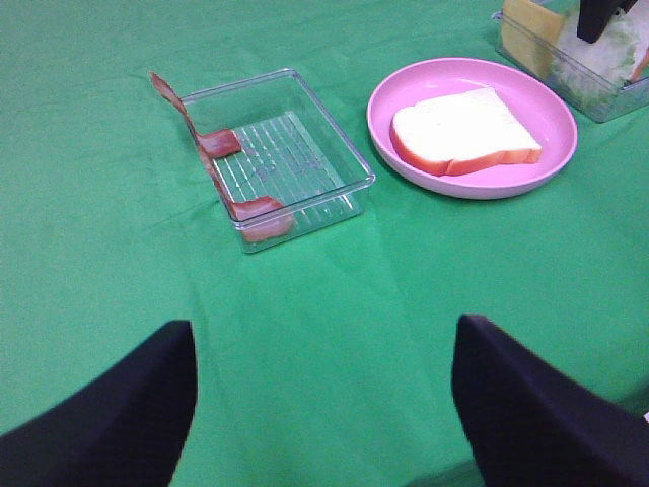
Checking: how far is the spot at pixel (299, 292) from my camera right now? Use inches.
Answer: 16.4
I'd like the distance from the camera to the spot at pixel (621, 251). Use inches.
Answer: 17.5
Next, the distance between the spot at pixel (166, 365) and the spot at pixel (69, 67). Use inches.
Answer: 25.5
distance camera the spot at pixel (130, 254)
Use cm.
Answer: 44.4
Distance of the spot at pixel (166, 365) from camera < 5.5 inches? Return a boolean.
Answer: True
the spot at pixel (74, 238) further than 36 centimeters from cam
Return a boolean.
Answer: True
